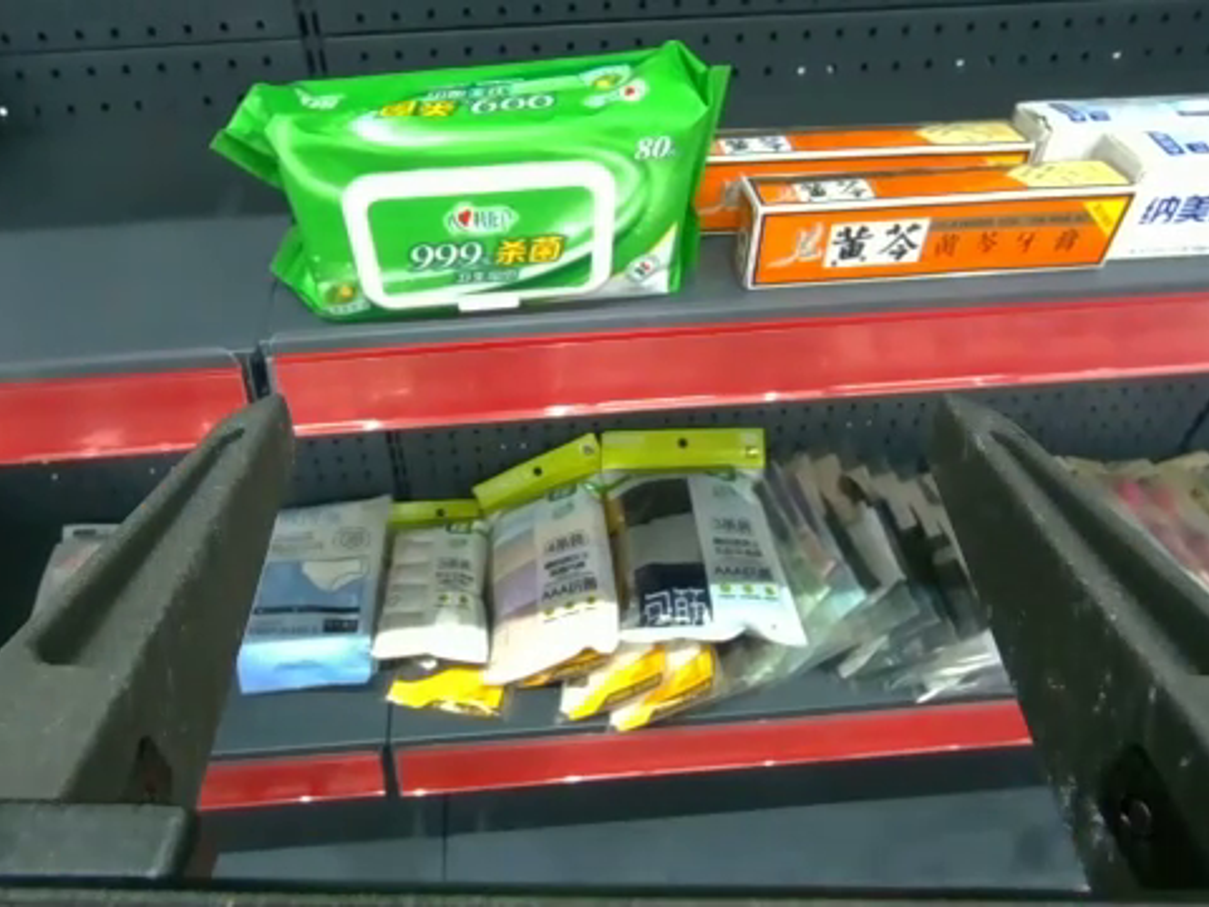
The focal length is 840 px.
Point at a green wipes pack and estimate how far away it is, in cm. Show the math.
Position in the image: (489, 180)
Endpoints: (466, 70), (491, 308)
Size in pixels = √((491 − 466)² + (308 − 70)²) = 239 px
Actual size ≈ 10.5 cm
Depth = focal length × actual size ÷ size in pixels = 840 × 10.5 ÷ 239 = 36.9 cm
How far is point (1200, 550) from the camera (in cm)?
84.8
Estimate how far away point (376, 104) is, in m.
0.36
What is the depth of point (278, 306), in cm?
42.4
